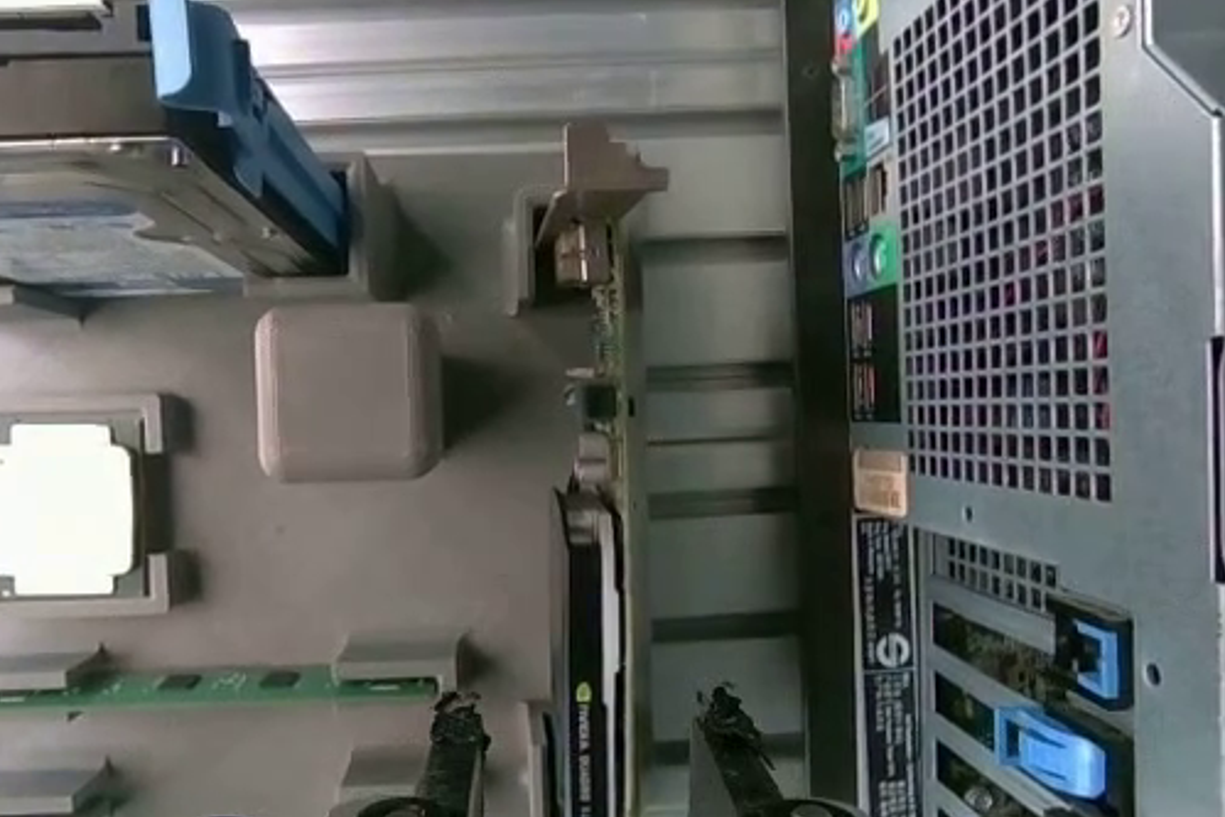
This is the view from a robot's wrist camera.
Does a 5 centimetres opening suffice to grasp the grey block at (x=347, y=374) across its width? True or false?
true
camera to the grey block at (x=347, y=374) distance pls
around 15.6 centimetres
